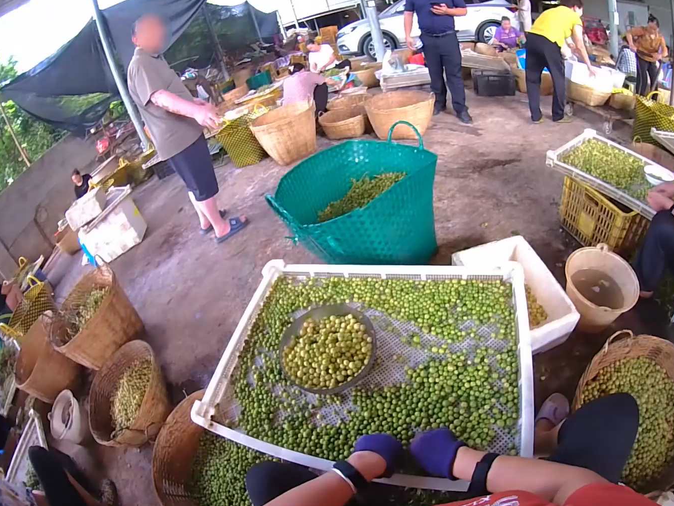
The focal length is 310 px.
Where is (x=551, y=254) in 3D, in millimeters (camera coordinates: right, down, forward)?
(987, 4, 1177)

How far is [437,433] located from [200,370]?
3.721 ft

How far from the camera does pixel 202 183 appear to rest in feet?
5.497

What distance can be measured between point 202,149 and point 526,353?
6.011 ft

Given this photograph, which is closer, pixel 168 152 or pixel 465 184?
pixel 168 152

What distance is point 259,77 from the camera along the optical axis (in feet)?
27.091

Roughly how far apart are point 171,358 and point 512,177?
2.241 m

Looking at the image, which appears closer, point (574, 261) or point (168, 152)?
point (574, 261)

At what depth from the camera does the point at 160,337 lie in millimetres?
1476

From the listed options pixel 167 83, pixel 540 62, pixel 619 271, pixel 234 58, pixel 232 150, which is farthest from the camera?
pixel 234 58

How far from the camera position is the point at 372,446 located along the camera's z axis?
465 millimetres

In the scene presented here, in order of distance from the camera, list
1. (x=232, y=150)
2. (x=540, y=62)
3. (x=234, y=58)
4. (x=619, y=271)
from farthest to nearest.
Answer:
(x=234, y=58) > (x=232, y=150) > (x=540, y=62) > (x=619, y=271)

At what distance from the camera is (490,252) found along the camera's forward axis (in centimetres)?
108.2

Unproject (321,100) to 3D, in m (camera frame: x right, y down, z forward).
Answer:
(-0.197, -1.603, 2.980)

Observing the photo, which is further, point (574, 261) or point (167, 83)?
point (167, 83)

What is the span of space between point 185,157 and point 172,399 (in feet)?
4.218

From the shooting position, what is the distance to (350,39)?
5.632 m

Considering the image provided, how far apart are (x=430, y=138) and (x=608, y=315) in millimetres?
2010

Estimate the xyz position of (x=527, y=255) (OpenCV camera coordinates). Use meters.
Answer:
(0.738, 0.006, 1.036)

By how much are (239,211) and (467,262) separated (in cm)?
164.8

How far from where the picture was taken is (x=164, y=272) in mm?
1956

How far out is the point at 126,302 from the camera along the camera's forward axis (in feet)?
4.697

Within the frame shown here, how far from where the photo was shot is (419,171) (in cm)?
107.4
